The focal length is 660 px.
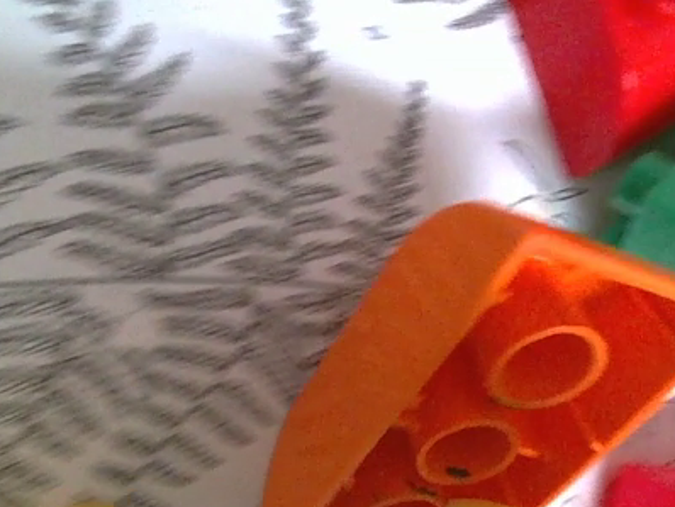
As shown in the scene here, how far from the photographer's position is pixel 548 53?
11.0 centimetres

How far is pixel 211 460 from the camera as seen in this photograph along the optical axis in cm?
9.6

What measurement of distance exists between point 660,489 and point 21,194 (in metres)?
0.111

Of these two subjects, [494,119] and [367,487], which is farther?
[494,119]

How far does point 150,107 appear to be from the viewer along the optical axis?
0.091 meters

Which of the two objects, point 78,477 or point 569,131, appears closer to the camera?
point 78,477

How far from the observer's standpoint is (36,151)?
85 mm

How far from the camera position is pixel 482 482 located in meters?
0.092

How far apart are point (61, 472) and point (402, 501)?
1.88 inches

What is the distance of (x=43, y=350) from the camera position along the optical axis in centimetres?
8.6

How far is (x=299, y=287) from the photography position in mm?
101

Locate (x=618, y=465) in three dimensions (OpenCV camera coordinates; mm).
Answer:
(52, 40, 127)

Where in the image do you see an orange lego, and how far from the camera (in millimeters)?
(467, 390), 83 millimeters

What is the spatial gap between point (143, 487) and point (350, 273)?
0.045 m

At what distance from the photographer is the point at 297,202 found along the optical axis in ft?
0.328

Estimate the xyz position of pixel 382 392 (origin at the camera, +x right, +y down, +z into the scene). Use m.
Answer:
(0.005, 0.017, 0.082)

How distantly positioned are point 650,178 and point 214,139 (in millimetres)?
64
